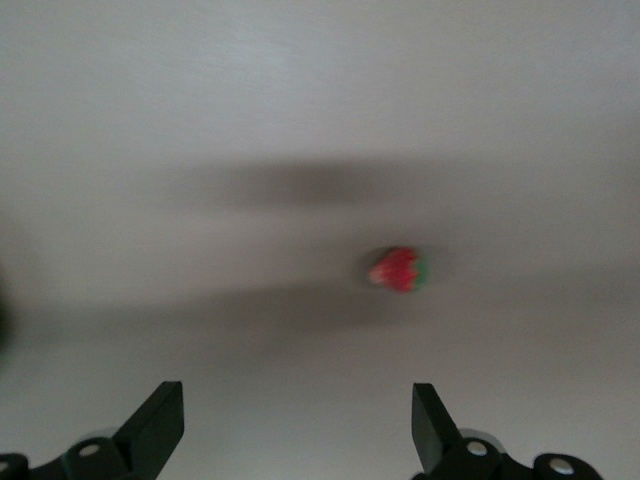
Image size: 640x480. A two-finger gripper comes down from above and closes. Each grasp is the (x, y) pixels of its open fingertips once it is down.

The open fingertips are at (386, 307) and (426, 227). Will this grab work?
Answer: Yes

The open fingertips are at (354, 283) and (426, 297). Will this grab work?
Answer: No

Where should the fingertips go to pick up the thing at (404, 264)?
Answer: [[395, 296], [407, 234]]

